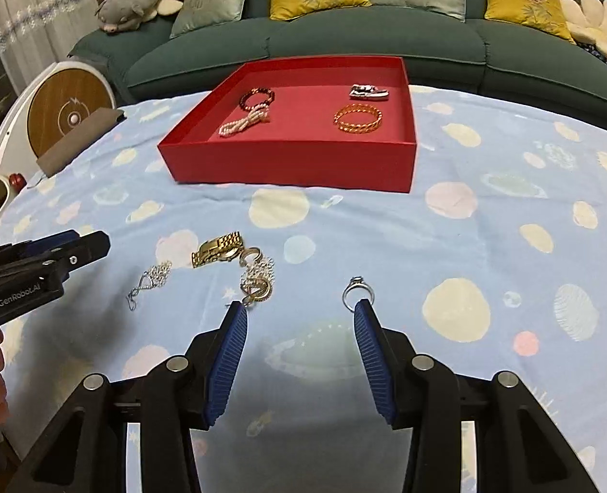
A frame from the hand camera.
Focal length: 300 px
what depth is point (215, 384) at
Estimated at 7.8 centimeters.
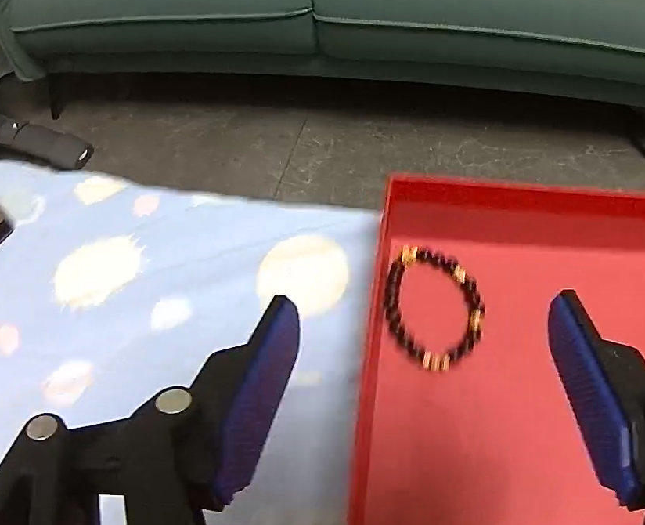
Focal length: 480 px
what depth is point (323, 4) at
Estimated at 67.1 centimeters.
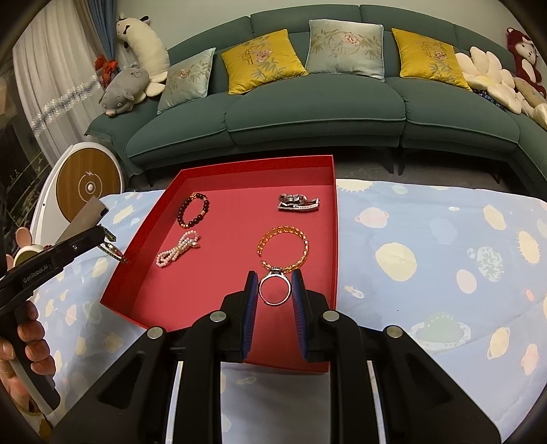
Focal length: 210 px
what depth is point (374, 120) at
Estimated at 61.6 centimeters.
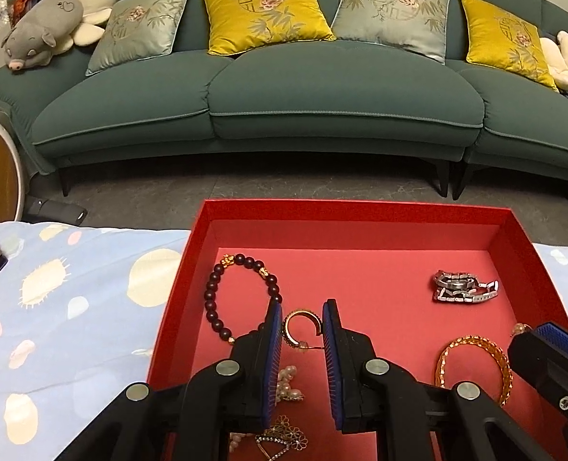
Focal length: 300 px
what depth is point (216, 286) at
Estimated at 20.3 centimeters.
